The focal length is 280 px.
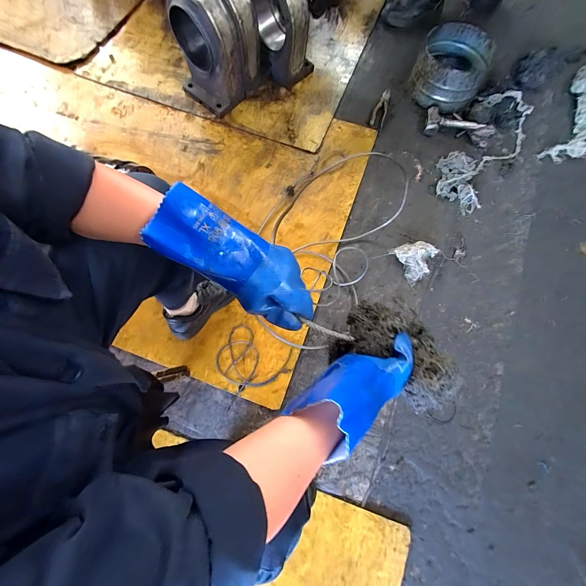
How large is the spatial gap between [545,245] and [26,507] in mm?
1325

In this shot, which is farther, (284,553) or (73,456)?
(284,553)

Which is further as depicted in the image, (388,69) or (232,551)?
(388,69)

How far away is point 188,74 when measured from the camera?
113.7 cm

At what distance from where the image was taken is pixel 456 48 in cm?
107.9

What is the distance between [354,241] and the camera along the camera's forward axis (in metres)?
0.943

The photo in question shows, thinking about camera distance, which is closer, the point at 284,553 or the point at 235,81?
the point at 284,553

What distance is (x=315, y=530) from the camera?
71.9 centimetres

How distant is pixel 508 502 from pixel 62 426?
101.4cm

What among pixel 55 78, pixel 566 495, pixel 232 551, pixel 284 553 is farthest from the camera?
pixel 55 78

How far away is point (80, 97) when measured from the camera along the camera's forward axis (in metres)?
1.087

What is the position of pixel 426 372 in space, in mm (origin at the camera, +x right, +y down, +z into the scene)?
(180, 106, 375)

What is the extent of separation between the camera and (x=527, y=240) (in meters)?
0.951

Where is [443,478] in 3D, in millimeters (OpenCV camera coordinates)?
(403, 496, 744)

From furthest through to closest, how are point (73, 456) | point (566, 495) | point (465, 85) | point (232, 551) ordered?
point (465, 85) > point (566, 495) > point (73, 456) > point (232, 551)

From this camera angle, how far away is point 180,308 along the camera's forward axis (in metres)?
0.711

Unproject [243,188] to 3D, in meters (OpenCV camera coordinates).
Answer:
(-0.178, -0.378, 1.004)

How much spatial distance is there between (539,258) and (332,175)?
755 mm

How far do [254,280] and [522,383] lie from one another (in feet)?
2.975

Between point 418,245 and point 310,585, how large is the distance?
0.968 metres

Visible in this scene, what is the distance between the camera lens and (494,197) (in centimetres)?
99.1

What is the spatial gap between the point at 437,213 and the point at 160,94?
3.781ft

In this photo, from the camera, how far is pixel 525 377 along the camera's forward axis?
817 mm
